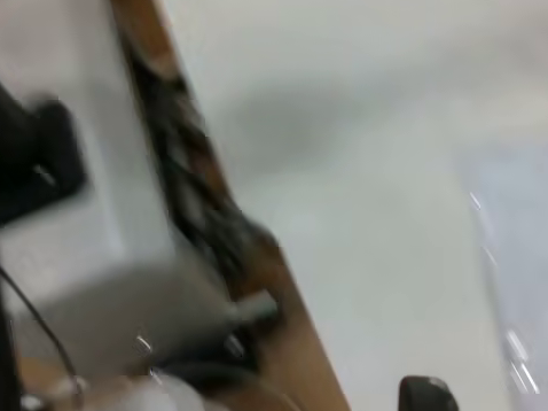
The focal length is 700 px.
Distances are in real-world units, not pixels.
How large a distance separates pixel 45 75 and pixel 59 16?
0.13 metres

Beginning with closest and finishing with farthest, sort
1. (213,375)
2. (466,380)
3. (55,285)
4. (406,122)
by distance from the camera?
(466,380) → (406,122) → (55,285) → (213,375)

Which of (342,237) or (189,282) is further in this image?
(189,282)

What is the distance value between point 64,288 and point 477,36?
2.240ft

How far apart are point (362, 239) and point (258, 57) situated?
0.824 ft

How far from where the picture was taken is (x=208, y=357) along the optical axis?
1.47 metres

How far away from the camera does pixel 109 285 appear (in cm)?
108.2

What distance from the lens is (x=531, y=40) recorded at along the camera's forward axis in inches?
27.14

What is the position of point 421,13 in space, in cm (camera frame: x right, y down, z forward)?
(15.3, -20.0, 73.9)

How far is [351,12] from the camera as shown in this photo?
2.508ft

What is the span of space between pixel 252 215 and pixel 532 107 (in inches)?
11.04

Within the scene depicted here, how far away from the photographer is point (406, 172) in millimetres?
661

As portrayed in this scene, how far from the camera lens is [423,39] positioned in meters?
0.72

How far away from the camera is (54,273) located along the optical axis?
1.05m

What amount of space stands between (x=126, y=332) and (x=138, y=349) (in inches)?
3.86

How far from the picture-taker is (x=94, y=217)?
3.545ft

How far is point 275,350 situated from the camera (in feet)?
4.82

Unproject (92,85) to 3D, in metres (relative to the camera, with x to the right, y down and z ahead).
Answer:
(-0.299, -0.197, 1.161)

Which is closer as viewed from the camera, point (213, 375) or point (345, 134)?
point (345, 134)

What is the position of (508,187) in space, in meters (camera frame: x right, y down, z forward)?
(0.209, -0.016, 0.627)

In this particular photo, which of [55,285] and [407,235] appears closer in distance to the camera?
[407,235]

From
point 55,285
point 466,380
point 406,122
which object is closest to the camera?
point 466,380

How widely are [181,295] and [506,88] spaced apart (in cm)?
71.5
